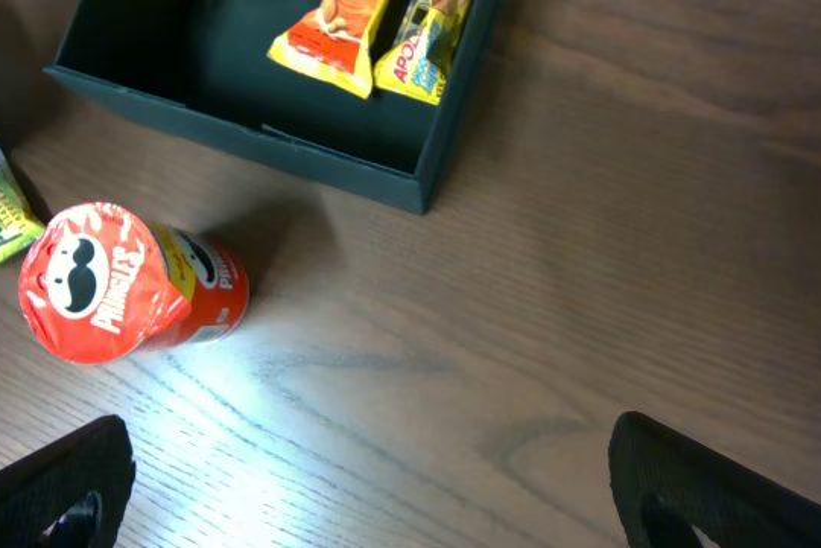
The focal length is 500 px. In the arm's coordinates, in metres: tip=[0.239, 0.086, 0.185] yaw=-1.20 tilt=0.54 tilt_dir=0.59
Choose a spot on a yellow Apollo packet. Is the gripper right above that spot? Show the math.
Yellow Apollo packet: at (414, 67)
Where the gripper would land: (409, 364)
Error right in the image ≈ 0.005 m
Error up in the image ≈ 0.163 m
Image right, in the arm's axes = (cos(yaw), sin(yaw)) = (cos(-1.20), sin(-1.20)) = (0.362, -0.932)
Image up, in the arm's axes = (-sin(yaw), cos(yaw)) = (0.932, 0.362)
Move = error right * image right + error up * image up = 0.005 * (0.362, -0.932) + 0.163 * (0.932, 0.362) = (0.154, 0.054) m
New position = tip + move = (0.239, 0.086) + (0.154, 0.054) = (0.393, 0.140) m
Length of the move = sqrt(0.154^2 + 0.054^2) = 0.163 m
Lined up (within 0.02 m)? 0.163 >= 0.02, so no
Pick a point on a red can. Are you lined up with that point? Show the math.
Red can: at (129, 286)
Where the gripper would land: (409, 364)
Error right in the image ≈ -0.116 m
Error up in the image ≈ 0.040 m
Image right, in the arm's axes = (cos(yaw), sin(yaw)) = (cos(-1.20), sin(-1.20)) = (0.362, -0.932)
Image up, in the arm's axes = (-sin(yaw), cos(yaw)) = (0.932, 0.362)
Move = error right * image right + error up * image up = -0.116 * (0.362, -0.932) + 0.040 * (0.932, 0.362) = (-0.005, 0.123) m
New position = tip + move = (0.239, 0.086) + (-0.005, 0.123) = (0.234, 0.209) m
Length of the move = sqrt((-0.005)^2 + 0.123^2) = 0.123 m
Lined up (within 0.02 m)? 0.123 >= 0.02, so no
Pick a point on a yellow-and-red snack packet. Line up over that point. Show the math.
Yellow-and-red snack packet: at (323, 47)
Where the gripper would land: (409, 364)
Error right in the image ≈ -0.047 m
Error up in the image ≈ 0.180 m
Image right, in the arm's axes = (cos(yaw), sin(yaw)) = (cos(-1.20), sin(-1.20)) = (0.362, -0.932)
Image up, in the arm's axes = (-sin(yaw), cos(yaw)) = (0.932, 0.362)
Move = error right * image right + error up * image up = -0.047 * (0.362, -0.932) + 0.180 * (0.932, 0.362) = (0.151, 0.109) m
New position = tip + move = (0.239, 0.086) + (0.151, 0.109) = (0.390, 0.195) m
Length of the move = sqrt(0.151^2 + 0.109^2) = 0.186 m
Already lined up (within 0.02 m)? 0.186 >= 0.02, so no
